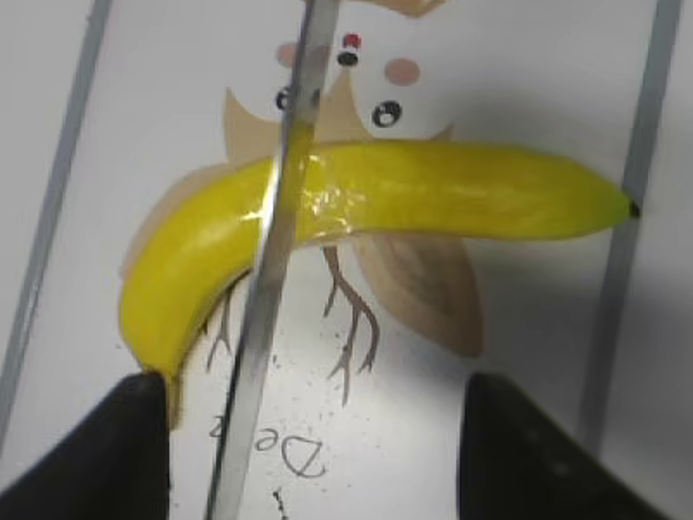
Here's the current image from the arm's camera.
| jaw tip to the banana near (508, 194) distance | 16.7 centimeters |
